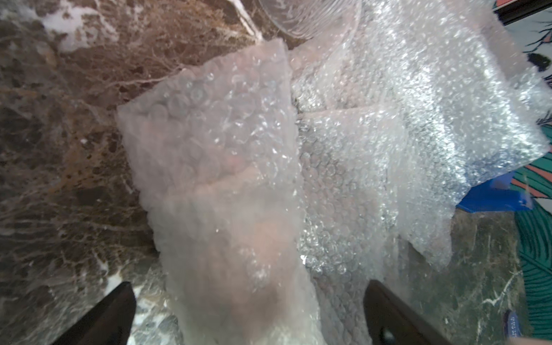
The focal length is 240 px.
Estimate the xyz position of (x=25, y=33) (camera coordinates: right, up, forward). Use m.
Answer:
(-0.123, 0.064, 0.100)

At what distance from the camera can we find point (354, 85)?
249mm

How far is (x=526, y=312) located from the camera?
505mm

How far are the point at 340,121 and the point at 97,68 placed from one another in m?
0.196

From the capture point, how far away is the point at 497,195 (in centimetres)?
32.6

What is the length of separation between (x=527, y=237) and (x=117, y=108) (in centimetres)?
75.7

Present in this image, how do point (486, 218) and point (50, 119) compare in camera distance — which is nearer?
point (50, 119)

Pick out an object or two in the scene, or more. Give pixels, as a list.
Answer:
- bubble wrap roll [219,172]

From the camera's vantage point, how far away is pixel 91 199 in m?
0.114

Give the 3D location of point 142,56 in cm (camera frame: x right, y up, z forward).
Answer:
(-8.0, 6.5, 13.2)

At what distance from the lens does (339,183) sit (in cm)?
22.7

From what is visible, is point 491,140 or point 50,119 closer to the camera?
point 50,119

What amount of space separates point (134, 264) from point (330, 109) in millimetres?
190

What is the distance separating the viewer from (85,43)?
0.375ft

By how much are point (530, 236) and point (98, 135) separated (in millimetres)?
769

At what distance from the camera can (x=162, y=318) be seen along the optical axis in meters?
0.132

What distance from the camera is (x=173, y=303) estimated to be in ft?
0.431

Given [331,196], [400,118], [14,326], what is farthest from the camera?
[400,118]
